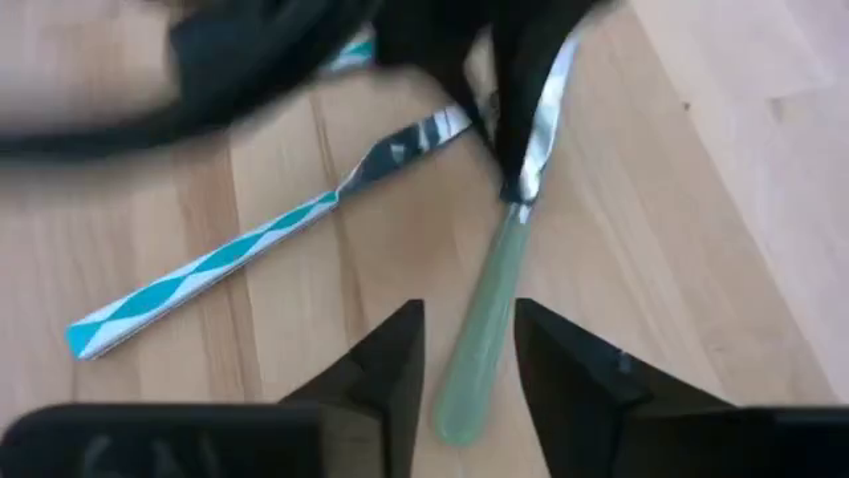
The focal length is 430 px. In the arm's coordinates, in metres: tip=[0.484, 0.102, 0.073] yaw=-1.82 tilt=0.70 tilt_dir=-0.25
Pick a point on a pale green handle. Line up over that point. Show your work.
Pale green handle: pixel (474, 348)
Where the gripper would land: (454, 343)
Gap right in the image ≈ 0.009 m
Gap up in the image ≈ -0.002 m
Image right, in the arm's axes = (cos(yaw), sin(yaw)) = (cos(-1.82), sin(-1.82)) = (-0.247, -0.969)
Image up, in the arm's axes = (-sin(yaw), cos(yaw)) = (0.969, -0.247)
Move = gap right · image right + gap up · image up = 0.009 · (-0.247, -0.969) + (-0.002) · (0.969, -0.247) = (-0.004, -0.008) m
New position = tip + move = (0.484, 0.102) + (-0.004, -0.008) = (0.480, 0.094) m
Length of the move = √((-0.004)² + (-0.008)²) = 0.009 m
Lined up before the move (within 0.02 m)? 0.009 < 0.02, so yes
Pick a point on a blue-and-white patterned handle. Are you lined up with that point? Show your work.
Blue-and-white patterned handle: pixel (199, 287)
Where the gripper would land: (454, 343)
Gap right in the image ≈ -0.107 m
Gap up in the image ≈ 0.022 m
Image right, in the arm's axes = (cos(yaw), sin(yaw)) = (cos(-1.82), sin(-1.82)) = (-0.247, -0.969)
Image up, in the arm's axes = (-sin(yaw), cos(yaw)) = (0.969, -0.247)
Move = gap right · image right + gap up · image up = -0.107 · (-0.247, -0.969) + 0.022 · (0.969, -0.247) = (0.048, 0.098) m
New position = tip + move = (0.484, 0.102) + (0.048, 0.098) = (0.532, 0.200) m
Length of the move = √(0.048² + 0.098²) = 0.109 m
Lined up (within 0.02 m)? 0.109 ≥ 0.02, so no
